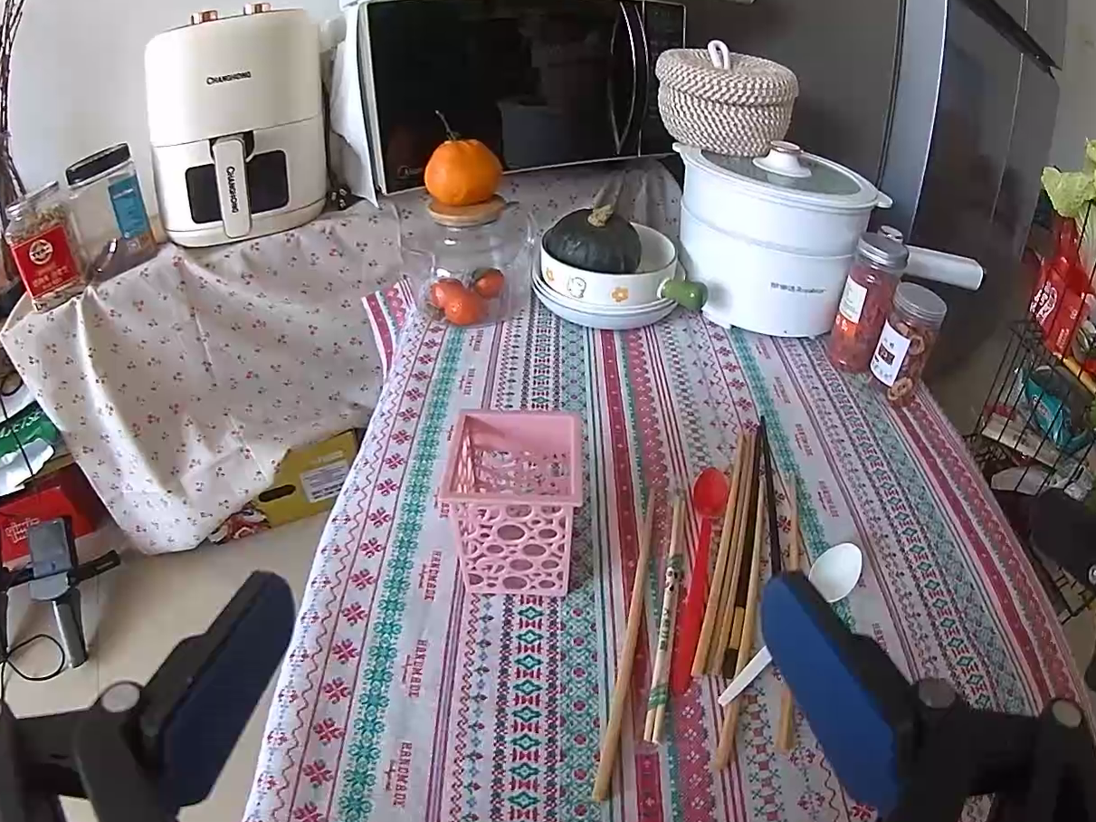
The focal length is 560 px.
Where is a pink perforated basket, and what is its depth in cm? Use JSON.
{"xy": [515, 506], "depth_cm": 29.8}
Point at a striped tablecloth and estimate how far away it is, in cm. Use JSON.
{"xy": [458, 800], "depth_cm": 24.7}
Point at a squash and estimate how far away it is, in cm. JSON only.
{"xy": [589, 242], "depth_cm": 54.7}
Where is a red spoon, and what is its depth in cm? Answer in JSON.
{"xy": [700, 548], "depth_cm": 37.0}
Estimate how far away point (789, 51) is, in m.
0.65
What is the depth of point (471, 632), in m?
0.33
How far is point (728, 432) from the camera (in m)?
0.47
